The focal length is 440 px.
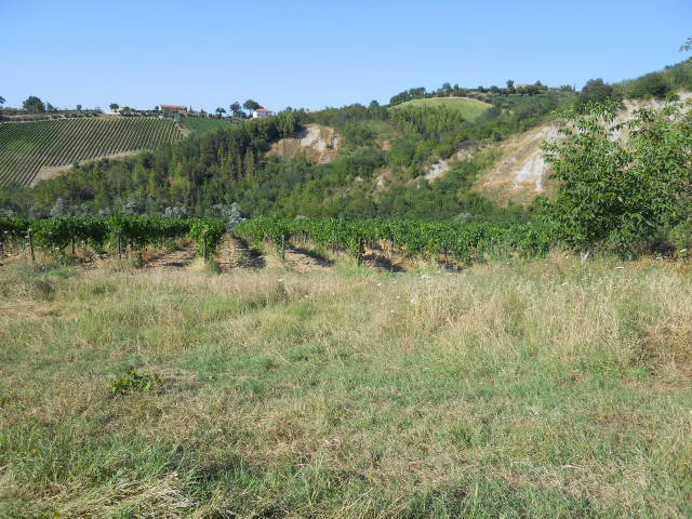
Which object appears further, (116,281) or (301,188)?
(301,188)

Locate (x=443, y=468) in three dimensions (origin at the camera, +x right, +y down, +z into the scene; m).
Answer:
(0.53, 1.13, 2.38)

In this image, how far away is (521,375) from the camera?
12.3ft

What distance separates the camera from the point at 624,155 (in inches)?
296

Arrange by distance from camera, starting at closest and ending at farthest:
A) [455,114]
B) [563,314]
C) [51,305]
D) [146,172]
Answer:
[563,314] → [51,305] → [146,172] → [455,114]

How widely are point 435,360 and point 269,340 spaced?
6.22 ft

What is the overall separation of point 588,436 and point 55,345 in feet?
16.6

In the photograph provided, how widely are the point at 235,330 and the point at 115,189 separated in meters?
64.9

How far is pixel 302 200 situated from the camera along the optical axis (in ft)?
206

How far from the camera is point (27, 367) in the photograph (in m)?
4.12

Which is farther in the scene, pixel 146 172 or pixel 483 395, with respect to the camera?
pixel 146 172

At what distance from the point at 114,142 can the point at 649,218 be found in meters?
83.2

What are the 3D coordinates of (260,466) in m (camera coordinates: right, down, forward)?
(-0.47, 1.14, 2.43)

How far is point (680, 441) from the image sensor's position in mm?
2354

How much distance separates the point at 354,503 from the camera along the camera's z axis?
193 centimetres

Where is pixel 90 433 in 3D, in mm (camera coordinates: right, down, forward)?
(-1595, 1082, 2754)

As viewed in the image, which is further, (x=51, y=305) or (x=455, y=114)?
(x=455, y=114)

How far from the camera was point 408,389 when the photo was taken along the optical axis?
3.53m

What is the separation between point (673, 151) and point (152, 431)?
8324mm

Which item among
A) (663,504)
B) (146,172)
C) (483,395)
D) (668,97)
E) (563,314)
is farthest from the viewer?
(146,172)

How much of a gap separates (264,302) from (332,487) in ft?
15.4

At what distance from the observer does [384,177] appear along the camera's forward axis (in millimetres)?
61906

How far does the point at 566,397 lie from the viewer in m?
3.24
